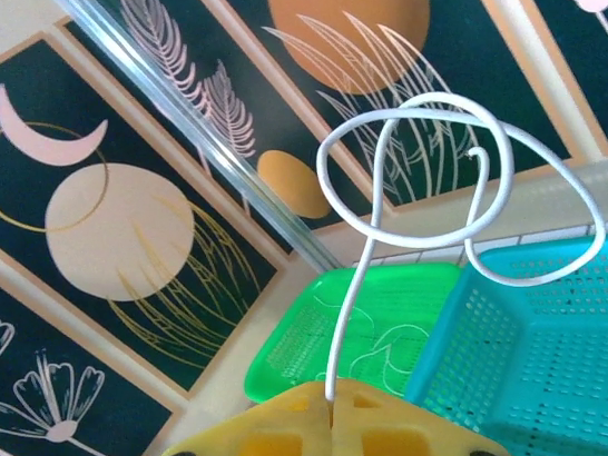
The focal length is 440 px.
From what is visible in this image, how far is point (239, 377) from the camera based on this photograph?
2.889ft

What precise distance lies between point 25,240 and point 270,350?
438 mm

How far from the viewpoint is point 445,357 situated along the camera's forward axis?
470mm

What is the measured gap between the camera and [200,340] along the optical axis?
33.56 inches

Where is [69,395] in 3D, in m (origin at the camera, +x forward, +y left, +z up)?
(0.716, 0.382, -0.273)

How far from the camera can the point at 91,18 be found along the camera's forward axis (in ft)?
2.66

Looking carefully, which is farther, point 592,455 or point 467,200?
point 467,200

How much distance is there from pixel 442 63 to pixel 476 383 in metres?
0.38

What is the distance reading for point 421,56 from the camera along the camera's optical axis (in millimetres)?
550

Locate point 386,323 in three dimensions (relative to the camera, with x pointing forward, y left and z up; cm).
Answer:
(72.4, -13.9, -15.9)

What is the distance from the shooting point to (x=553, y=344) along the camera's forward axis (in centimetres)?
48.7

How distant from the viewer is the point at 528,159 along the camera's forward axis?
57.0 centimetres

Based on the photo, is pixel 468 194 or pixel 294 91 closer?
pixel 468 194

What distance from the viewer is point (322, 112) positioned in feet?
2.34

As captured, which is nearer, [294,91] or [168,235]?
[294,91]

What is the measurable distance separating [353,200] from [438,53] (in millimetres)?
346

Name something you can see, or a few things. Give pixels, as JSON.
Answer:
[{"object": "white cable", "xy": [438, 99]}]

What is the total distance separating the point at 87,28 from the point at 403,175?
627 mm
